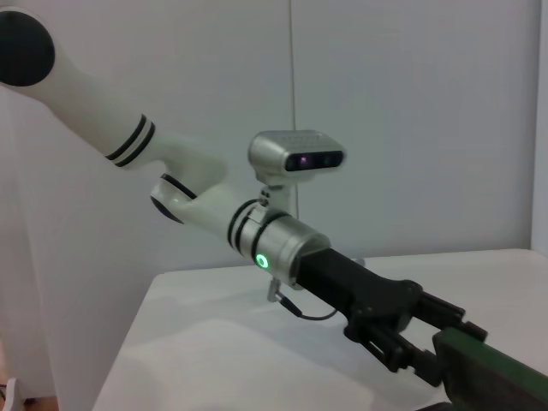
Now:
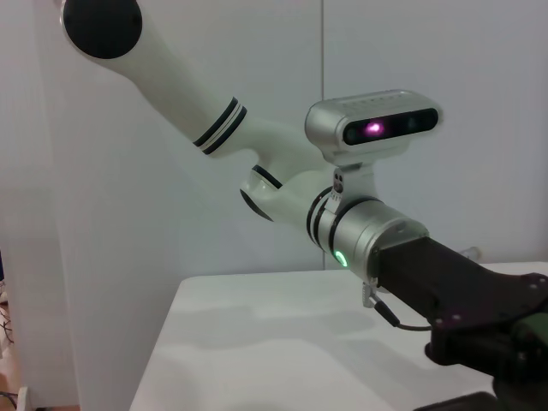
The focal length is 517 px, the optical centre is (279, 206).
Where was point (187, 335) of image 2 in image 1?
[155, 332]
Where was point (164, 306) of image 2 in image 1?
[139, 300]
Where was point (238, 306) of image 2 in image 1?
[209, 300]
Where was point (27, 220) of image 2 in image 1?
[7, 213]
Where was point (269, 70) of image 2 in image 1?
[235, 60]
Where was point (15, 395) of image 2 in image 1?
[4, 386]
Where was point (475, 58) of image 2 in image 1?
[445, 43]
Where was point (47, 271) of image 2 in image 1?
[29, 264]
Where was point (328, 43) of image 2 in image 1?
[295, 30]
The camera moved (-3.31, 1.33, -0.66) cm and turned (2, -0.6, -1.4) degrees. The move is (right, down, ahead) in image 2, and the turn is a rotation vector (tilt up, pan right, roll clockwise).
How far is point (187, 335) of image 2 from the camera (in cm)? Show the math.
Match in image 1: (155, 332)
Lens distortion: small
Corrected for the turn = (155, 332) rotated by (-2, 0.6, 1.4) degrees = (156, 348)
Shift in x = 156 − 187 = -31 px
Pixels from centre = 156 − 279 = -123 px
Depth = (focal length × move right − pixels from centre × move ahead) ÷ shift = (517 × (-3.31) − (-123) × (-0.66)) ÷ (-31) = (-1711.27 − 81.18) ÷ (-31) = -1792.45 ÷ (-31) = 57.8 cm
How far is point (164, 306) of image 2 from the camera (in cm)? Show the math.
Match in image 1: (139, 300)
Lens distortion: small
Corrected for the turn = (139, 300) rotated by (-2, 0.6, 1.4) degrees = (141, 315)
Shift in x = 141 − 164 = -23 px
Pixels from centre = 141 − 279 = -138 px
Depth = (focal length × move right − pixels from centre × move ahead) ÷ shift = (517 × (-3.31) − (-138) × (-0.66)) ÷ (-23) = (-1711.27 − 91.08) ÷ (-23) = -1802.35 ÷ (-23) = 78.4 cm
